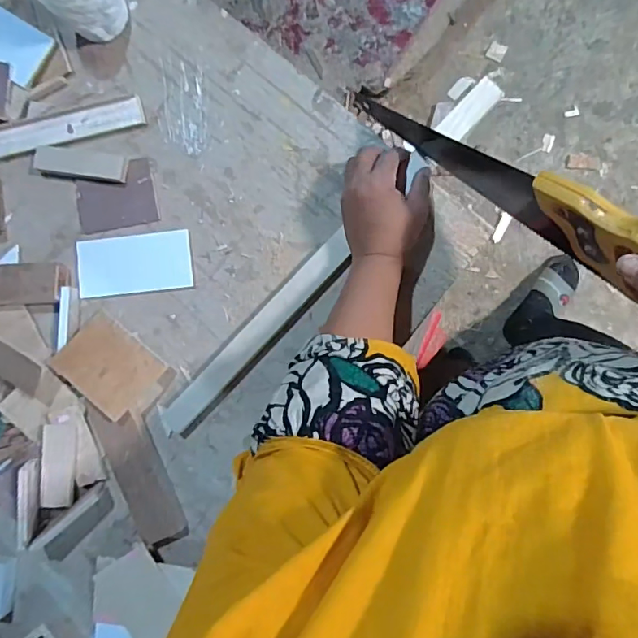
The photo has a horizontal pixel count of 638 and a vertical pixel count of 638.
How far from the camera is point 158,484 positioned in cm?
57.1

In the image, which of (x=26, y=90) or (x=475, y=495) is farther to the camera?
(x=26, y=90)

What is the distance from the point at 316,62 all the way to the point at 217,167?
0.696 metres

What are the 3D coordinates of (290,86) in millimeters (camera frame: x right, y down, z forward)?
(-27, -257, 544)

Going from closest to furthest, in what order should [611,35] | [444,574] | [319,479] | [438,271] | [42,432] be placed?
[444,574]
[319,479]
[438,271]
[42,432]
[611,35]

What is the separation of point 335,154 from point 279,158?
6.3cm

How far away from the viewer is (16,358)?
1.933 feet

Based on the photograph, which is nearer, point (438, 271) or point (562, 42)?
point (438, 271)

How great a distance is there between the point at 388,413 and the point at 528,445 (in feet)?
0.437

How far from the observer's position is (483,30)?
112.1 cm

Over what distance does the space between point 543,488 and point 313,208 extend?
0.398 m

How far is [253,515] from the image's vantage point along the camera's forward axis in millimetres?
285

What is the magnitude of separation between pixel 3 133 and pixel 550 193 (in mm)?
596

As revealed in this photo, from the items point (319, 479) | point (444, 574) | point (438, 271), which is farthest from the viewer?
point (438, 271)

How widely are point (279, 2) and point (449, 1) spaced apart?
386 millimetres

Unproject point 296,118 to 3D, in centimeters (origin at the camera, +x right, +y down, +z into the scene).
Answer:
(-2.1, -22.2, 54.5)

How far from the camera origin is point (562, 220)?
357mm

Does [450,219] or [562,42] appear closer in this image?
[450,219]

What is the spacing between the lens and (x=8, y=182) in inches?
24.02

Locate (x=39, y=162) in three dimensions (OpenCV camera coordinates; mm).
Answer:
(-304, -175, 595)

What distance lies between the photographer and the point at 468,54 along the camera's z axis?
1137 millimetres

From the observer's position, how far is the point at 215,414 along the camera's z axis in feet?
1.863

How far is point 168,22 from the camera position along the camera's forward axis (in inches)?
22.64
